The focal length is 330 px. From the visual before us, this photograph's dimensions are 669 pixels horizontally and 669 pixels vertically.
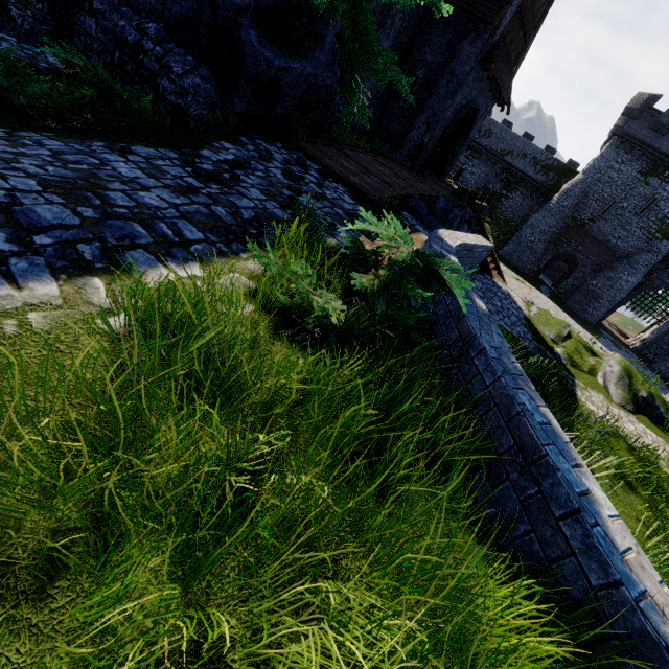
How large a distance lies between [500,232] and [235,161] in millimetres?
42196

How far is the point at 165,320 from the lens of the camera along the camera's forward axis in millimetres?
2486

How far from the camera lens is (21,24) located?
9141 millimetres

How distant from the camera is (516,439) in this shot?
2643mm

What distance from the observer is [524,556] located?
2.31 m

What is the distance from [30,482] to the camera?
57.7 inches

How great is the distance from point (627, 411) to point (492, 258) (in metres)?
10.7

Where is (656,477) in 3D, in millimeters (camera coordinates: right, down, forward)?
(8865, 3922, 9195)

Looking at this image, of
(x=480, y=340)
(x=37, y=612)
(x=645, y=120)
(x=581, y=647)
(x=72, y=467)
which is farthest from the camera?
(x=645, y=120)

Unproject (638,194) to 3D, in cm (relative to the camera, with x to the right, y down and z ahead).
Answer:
(2820, -1296, 3106)

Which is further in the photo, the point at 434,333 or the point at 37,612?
the point at 434,333

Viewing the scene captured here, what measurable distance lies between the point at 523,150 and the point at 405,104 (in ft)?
93.5

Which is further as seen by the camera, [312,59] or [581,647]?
[312,59]

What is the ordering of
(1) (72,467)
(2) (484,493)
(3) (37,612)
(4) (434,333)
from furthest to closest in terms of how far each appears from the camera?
(4) (434,333) > (2) (484,493) > (1) (72,467) > (3) (37,612)

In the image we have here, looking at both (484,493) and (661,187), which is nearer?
(484,493)

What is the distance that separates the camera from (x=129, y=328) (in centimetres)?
224

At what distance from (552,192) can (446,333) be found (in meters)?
42.5

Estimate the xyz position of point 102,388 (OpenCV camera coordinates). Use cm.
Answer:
(-120, 28, 174)

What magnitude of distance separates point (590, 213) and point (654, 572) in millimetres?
41332

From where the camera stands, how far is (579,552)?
2.03 metres

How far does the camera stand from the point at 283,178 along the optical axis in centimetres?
623

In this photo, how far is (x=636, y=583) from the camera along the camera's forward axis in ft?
6.07

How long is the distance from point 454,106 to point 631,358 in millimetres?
31263
